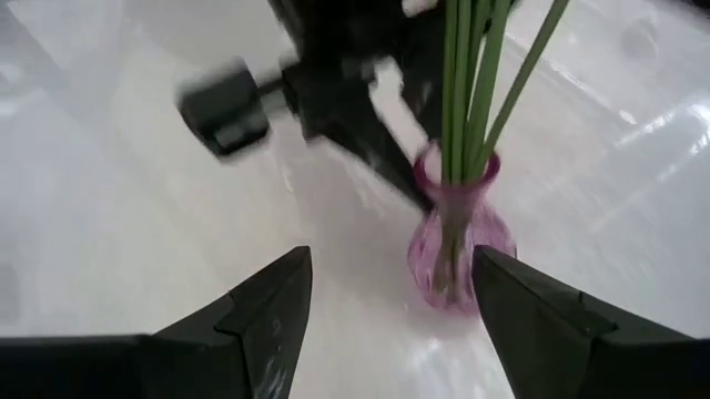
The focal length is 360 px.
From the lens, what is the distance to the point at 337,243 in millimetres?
266

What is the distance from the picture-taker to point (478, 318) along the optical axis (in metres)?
0.235

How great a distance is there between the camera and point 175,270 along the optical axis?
0.258m

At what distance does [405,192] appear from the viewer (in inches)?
7.35

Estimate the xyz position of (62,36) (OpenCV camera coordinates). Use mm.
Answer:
(-342, -191, 408)

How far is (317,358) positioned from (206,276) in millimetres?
99

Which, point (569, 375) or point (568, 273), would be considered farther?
point (568, 273)

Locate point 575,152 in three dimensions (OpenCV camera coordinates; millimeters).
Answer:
(183, -42, 303)

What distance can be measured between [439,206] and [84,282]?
25.6 cm

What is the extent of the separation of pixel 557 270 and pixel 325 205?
174 millimetres

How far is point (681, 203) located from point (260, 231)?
324 millimetres

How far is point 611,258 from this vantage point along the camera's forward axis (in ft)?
0.831

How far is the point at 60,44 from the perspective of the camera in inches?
15.75

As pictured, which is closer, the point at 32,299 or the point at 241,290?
the point at 241,290

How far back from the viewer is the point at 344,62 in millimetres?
169

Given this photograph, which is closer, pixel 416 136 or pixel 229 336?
pixel 229 336

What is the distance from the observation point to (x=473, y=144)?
16.6 cm

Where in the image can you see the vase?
[455, 246]
